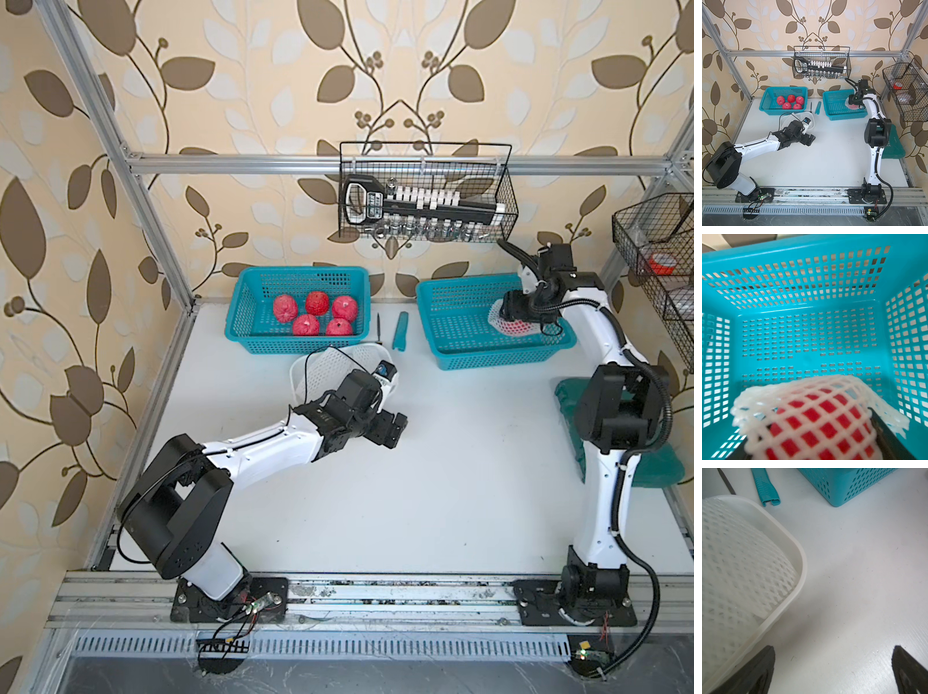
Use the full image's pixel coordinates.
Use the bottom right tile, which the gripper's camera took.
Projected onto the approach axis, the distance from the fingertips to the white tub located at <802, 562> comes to 76 mm.
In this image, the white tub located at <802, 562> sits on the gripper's left.
